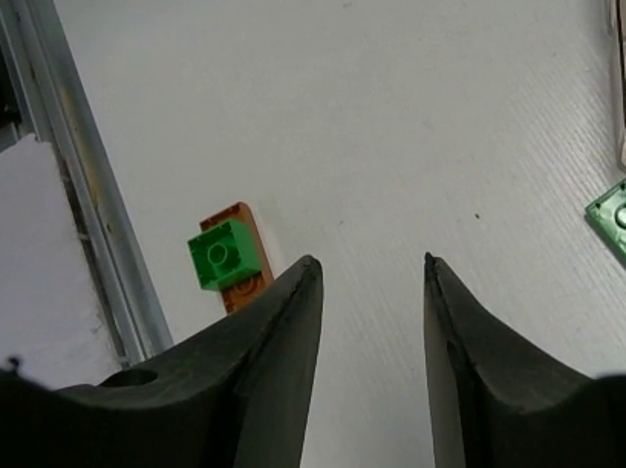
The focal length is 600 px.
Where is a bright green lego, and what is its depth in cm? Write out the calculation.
Position in the image: (224, 253)
Edge pixels: (194, 268), (253, 242)
Apparent span = √((253 − 194)² + (268 − 242)²) = 64 px
Actual span ≈ 3.8 cm
Depth = focal length × actual span / apparent span = 600 × 3.8 / 64 = 35.6 cm
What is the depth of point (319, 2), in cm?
40.3
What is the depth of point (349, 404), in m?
0.340
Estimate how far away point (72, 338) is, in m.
0.401
